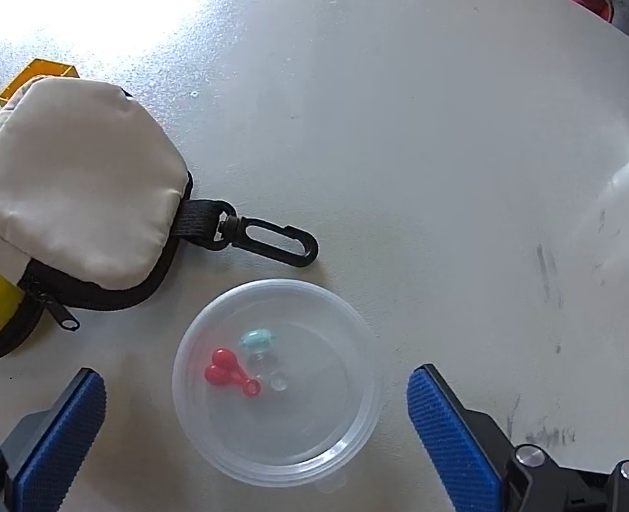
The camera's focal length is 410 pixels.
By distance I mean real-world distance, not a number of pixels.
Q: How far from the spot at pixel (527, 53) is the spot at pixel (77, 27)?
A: roughly 30.1 centimetres
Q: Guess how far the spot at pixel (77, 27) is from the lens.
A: 19.9 centimetres.
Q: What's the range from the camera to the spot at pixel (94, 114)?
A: Around 12.4 centimetres.
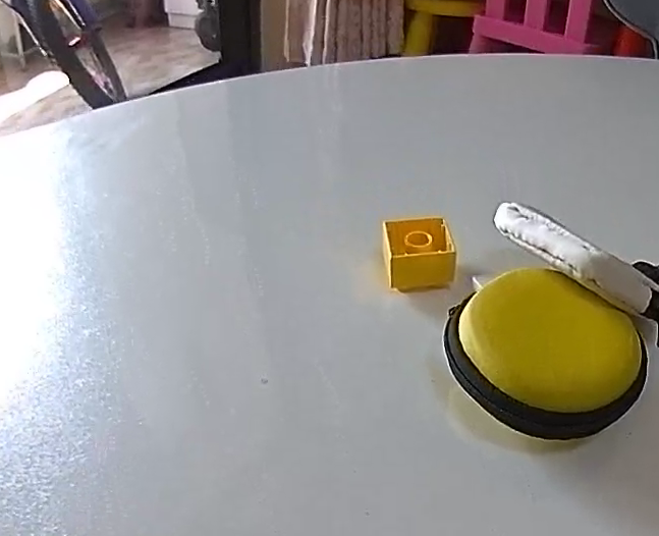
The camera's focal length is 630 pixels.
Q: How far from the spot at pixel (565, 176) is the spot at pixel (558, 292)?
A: roughly 18.0 centimetres
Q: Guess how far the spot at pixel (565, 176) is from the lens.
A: 39.3 centimetres.
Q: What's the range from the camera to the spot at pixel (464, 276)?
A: Around 31.5 centimetres.
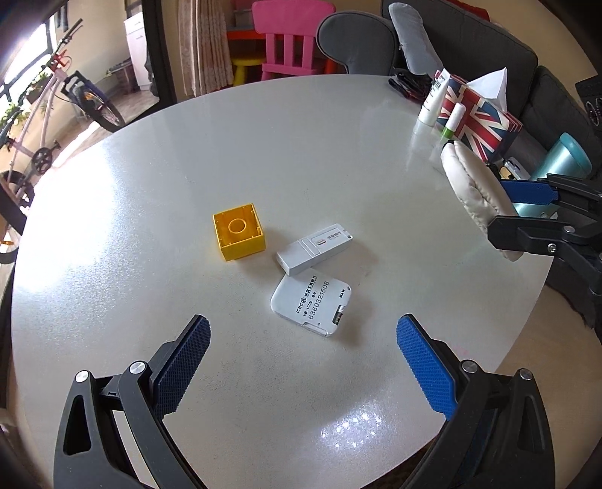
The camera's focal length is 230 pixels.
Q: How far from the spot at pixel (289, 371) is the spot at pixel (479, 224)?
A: roughly 14.5 centimetres
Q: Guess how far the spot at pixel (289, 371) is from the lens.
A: 13.6 centimetres.
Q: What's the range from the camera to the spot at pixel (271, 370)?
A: Around 13.6 centimetres.
